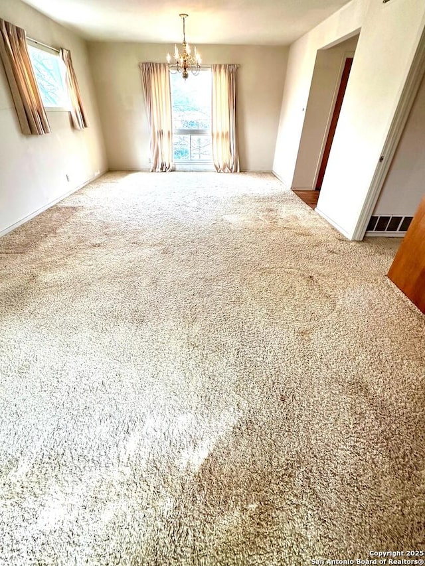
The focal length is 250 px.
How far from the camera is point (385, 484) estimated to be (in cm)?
97

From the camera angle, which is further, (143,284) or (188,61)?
(188,61)

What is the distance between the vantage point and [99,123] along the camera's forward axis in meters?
5.30

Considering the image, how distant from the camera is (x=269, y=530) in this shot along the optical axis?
0.86m

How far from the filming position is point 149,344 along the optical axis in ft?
5.11

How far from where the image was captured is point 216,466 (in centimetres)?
102

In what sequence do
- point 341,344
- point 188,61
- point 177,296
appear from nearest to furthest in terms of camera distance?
point 341,344 → point 177,296 → point 188,61

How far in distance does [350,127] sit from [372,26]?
84 cm

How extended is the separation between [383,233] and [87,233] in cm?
341

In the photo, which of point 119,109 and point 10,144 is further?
point 119,109

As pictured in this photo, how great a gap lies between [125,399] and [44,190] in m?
3.56

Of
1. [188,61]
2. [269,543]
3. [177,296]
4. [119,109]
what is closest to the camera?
[269,543]

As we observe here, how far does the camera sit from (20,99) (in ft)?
9.46

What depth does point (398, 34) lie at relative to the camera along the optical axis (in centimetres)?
214

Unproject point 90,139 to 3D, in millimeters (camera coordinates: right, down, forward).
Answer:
(-2359, -2790, 4895)

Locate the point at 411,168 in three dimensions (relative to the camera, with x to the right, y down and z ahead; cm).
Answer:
(196, -113, 250)

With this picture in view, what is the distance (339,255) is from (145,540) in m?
2.54

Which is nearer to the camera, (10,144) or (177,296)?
(177,296)

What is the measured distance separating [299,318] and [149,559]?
142 centimetres

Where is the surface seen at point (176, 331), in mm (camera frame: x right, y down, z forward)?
(-238, 318, 1659)

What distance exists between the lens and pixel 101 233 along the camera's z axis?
9.70ft

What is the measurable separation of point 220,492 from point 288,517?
25 cm

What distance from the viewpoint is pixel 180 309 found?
184cm
